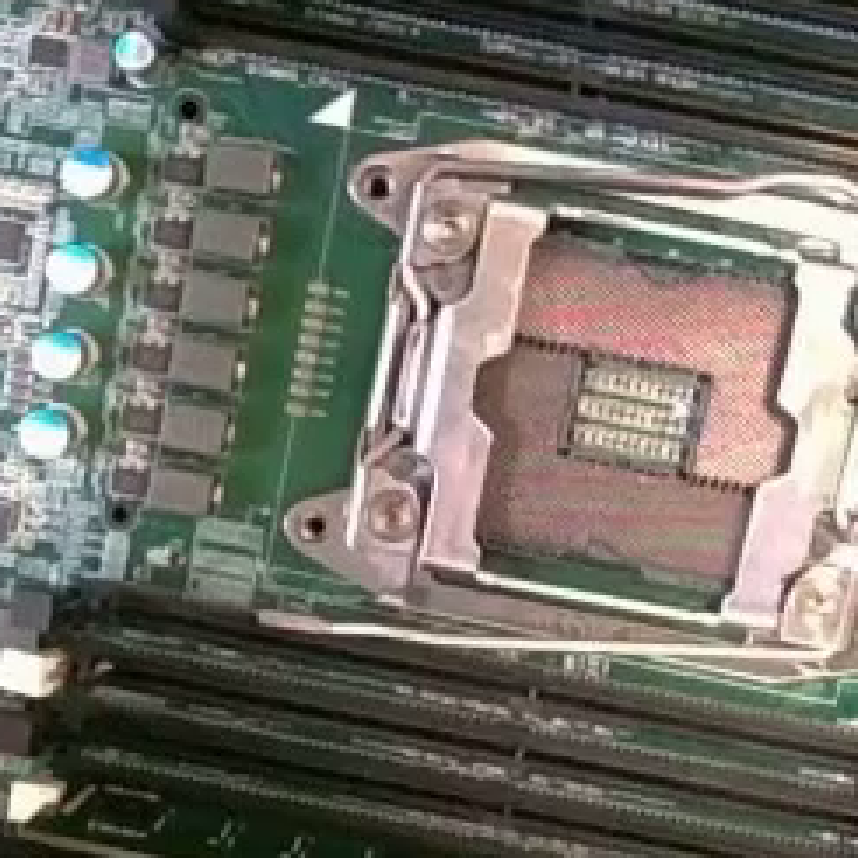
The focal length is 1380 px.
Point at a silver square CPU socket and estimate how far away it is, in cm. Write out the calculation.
Position in the image: (618, 400)
Edges: (596, 645), (679, 176)
Size in pixels = sqrt((679 - 596)^2 + (645 - 176)^2) = 476 px
True size ≈ 7.5 cm
Depth = focal length * true size / size in pixels = 1380 * 7.5 / 476 = 21.7 cm
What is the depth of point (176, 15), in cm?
20.2
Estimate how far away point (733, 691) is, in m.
0.225
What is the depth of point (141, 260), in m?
0.223
